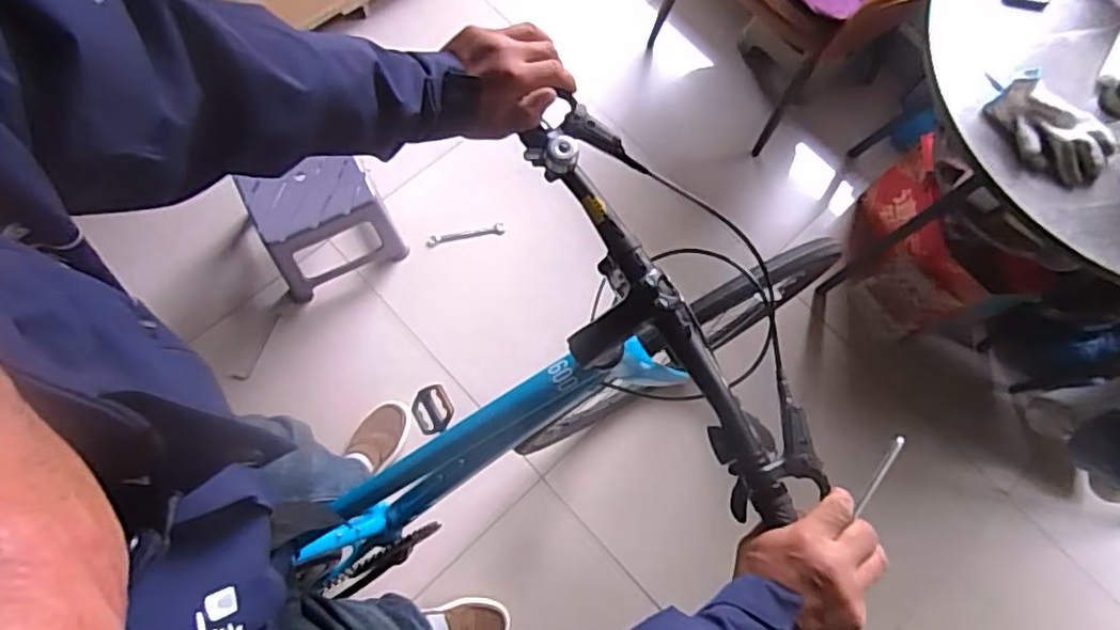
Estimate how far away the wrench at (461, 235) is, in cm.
165.1
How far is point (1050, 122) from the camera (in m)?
0.96
